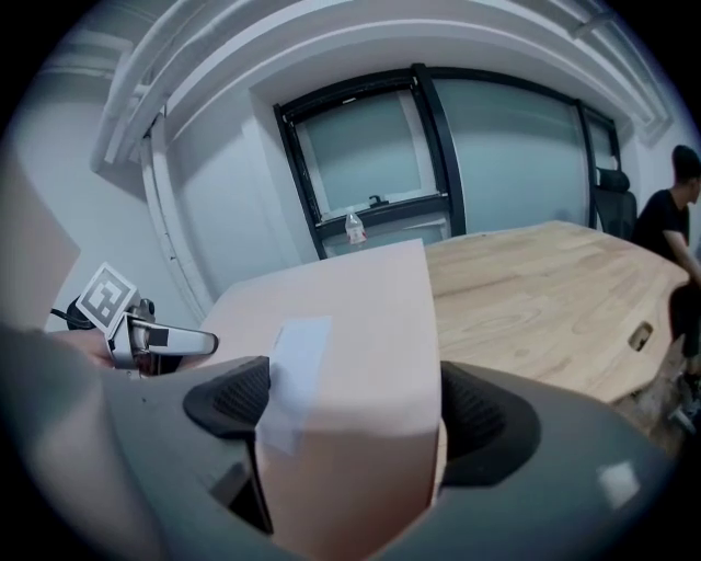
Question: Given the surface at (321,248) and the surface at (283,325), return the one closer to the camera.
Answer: surface at (283,325)

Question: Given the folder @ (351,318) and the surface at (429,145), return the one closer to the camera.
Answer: folder @ (351,318)

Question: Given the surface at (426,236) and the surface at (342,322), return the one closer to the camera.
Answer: surface at (342,322)

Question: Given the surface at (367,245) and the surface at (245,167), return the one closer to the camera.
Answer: surface at (245,167)

